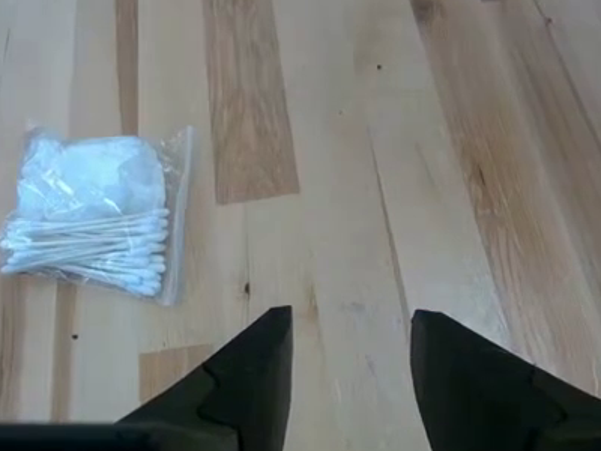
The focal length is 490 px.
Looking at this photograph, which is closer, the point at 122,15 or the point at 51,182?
the point at 51,182

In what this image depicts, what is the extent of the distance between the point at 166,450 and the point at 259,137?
0.26m

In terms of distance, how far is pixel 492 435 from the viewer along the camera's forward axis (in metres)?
0.07

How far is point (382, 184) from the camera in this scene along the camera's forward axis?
0.26m

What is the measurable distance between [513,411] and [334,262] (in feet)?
0.61

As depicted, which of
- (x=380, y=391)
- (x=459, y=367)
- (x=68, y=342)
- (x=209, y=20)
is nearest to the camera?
(x=459, y=367)

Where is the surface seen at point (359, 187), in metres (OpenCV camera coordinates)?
(0.032, -0.020, 0.264)

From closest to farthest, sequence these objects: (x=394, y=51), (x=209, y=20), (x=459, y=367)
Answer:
(x=459, y=367) → (x=394, y=51) → (x=209, y=20)

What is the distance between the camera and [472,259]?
24.2cm

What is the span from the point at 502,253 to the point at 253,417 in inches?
8.17

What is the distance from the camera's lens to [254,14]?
323 millimetres

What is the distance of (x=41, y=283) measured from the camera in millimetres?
255

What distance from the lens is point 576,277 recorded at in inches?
9.20

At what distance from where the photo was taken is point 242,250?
0.25 metres

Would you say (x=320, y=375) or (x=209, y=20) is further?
(x=209, y=20)

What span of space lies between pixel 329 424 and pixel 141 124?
0.656ft

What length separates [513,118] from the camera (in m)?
0.27

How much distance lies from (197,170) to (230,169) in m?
0.02

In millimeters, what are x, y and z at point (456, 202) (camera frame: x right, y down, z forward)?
(82, -12, 256)

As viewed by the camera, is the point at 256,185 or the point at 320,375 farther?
the point at 256,185

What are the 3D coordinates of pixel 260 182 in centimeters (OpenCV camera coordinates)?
(-2.2, -2.3, 27.0)

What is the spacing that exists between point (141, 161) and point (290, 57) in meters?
0.12

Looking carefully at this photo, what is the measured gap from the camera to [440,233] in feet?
0.82
